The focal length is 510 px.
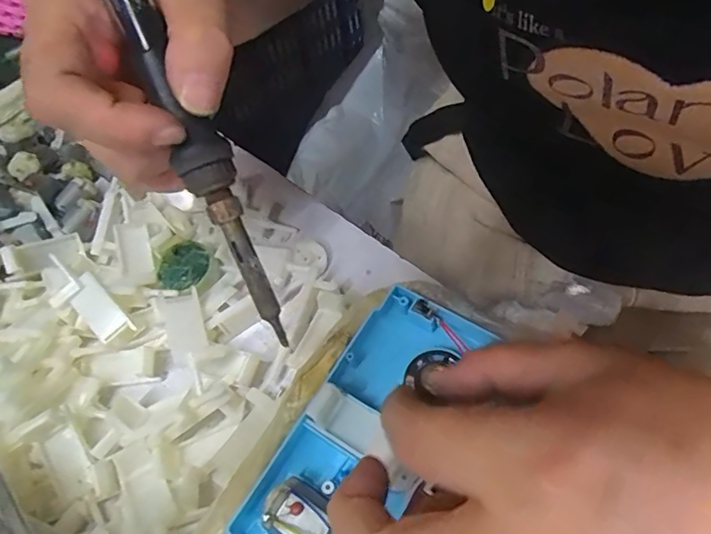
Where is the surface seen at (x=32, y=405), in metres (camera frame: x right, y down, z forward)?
(-0.148, 0.063, 0.251)

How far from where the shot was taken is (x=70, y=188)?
1.106 ft

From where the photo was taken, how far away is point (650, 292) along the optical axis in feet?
1.05

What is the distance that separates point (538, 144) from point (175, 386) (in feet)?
1.11

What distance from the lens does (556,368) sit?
168 millimetres

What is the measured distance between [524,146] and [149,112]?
341 mm

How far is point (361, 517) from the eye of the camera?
15.5 cm

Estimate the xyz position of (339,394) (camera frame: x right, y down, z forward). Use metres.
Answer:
(-0.006, 0.053, 0.221)

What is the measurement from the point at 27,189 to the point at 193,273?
120mm

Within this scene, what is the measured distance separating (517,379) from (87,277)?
0.22 m

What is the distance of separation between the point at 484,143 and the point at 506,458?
0.35m

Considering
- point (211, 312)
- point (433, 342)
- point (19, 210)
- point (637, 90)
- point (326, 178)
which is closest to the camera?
point (637, 90)

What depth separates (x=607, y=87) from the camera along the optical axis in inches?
7.17

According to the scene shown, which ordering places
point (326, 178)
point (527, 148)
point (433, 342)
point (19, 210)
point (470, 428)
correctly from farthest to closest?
point (326, 178), point (527, 148), point (19, 210), point (433, 342), point (470, 428)

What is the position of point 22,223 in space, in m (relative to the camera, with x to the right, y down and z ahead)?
(-0.192, -0.026, 0.306)

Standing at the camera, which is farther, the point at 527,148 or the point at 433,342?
the point at 527,148

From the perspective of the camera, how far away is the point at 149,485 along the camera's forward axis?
0.25m

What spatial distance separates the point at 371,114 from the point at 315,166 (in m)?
0.13

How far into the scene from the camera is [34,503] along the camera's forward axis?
0.840ft

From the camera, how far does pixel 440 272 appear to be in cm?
38.5

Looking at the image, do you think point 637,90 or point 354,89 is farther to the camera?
point 354,89

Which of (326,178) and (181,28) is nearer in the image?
(181,28)

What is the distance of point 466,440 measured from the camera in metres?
0.14
